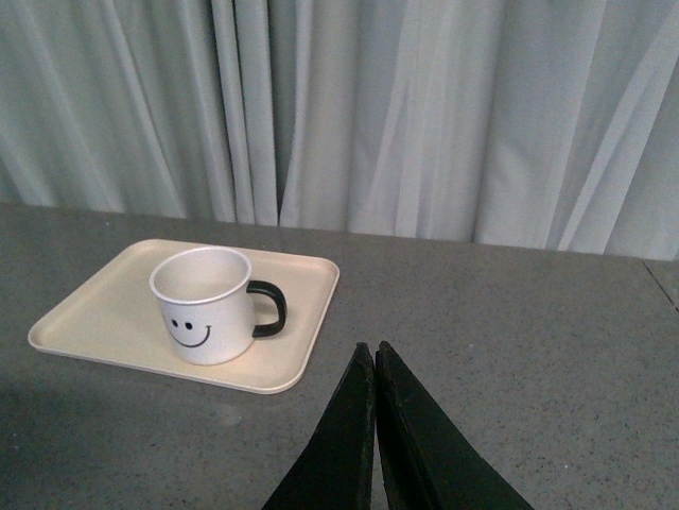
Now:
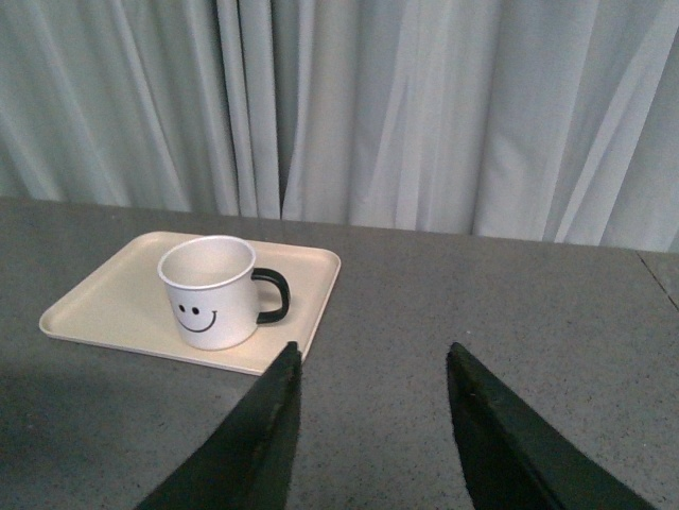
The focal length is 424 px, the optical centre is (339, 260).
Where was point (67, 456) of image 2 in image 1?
[53, 480]
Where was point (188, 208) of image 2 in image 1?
[183, 214]
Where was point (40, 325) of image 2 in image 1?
[29, 339]
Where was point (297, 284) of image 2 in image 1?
[294, 295]
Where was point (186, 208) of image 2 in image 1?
[181, 214]
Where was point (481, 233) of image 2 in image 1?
[482, 240]
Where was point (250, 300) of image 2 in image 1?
[246, 313]
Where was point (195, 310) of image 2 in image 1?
[188, 325]
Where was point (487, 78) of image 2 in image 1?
[489, 82]
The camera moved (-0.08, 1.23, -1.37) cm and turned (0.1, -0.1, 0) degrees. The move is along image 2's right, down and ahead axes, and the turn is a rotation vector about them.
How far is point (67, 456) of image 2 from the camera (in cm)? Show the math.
In image 1: (53, 480)
Lens distortion: small
With the camera's turn undone = (53, 480) rotated by (-0.1, 0.1, 0) degrees = (54, 481)
Shift in y = 481 − 456 = 25 px
Pixels from centre = 481 − 260 = 221 px
Depth = (focal length × move down − pixels from centre × move ahead) ÷ shift = (424 × 1.23 − 221 × (-1.37)) ÷ 25 = (521.52 − (-302.77)) ÷ 25 = 824.29 ÷ 25 = 33.0 cm
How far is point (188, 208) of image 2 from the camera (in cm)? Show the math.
In image 1: (183, 214)
Lens distortion: small
With the camera's turn undone = (183, 214) rotated by (-0.1, 0.1, 0) degrees = (184, 215)
Shift in y = 215 − 208 = 7 px, too small to triangulate
Depth by eye ≈ 72.0 cm
